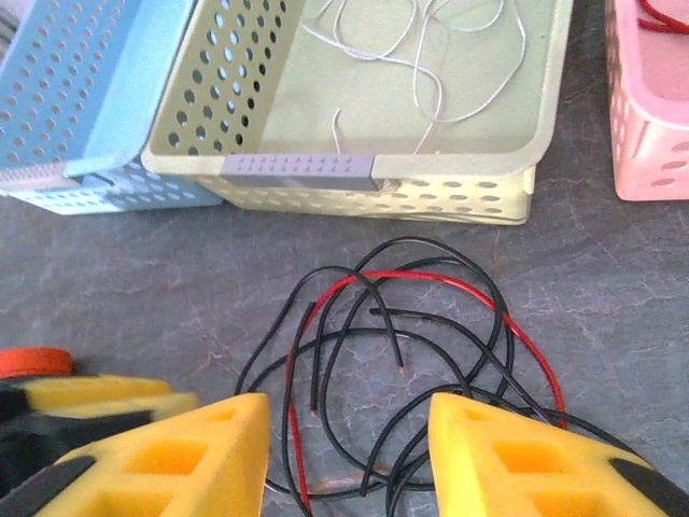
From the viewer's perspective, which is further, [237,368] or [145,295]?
[145,295]

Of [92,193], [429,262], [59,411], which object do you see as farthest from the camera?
[92,193]

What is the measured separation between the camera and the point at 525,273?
21.3cm

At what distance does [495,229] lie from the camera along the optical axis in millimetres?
226

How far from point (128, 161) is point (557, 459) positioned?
243 millimetres

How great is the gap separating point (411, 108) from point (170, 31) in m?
0.293

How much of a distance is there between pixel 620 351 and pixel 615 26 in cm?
13.4

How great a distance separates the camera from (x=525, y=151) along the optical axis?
0.147 meters

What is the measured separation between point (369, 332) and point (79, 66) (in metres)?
0.387

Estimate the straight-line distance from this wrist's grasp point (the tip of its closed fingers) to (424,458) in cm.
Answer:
12.5

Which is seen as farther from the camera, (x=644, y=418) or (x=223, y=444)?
(x=644, y=418)

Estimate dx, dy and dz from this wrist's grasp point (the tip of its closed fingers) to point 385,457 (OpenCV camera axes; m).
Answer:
(0.018, 0.066, 0.117)

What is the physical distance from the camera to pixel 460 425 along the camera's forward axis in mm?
74

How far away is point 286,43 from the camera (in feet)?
1.084

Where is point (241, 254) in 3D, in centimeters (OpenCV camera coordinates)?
(-7.4, 0.0, 29.0)

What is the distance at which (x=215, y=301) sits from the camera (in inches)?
11.22

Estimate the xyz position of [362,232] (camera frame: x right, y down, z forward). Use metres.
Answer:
(0.008, -0.014, 0.258)

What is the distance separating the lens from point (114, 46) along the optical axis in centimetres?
42.9

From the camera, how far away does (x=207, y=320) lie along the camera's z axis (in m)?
0.282

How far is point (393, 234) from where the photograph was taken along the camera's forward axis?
25.0 centimetres

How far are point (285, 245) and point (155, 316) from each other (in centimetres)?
11.3

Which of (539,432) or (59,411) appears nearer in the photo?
(539,432)

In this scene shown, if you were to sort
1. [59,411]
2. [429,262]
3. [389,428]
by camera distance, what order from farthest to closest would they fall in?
[429,262]
[389,428]
[59,411]

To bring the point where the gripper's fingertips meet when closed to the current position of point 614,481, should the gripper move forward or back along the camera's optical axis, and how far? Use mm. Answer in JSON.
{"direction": "back", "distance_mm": 36}

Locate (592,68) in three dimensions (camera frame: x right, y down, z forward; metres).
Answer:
(0.137, -0.105, 0.235)

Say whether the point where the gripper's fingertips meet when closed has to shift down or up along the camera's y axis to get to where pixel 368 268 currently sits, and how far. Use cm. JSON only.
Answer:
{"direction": "up", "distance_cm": 2.7}

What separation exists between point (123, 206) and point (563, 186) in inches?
12.32
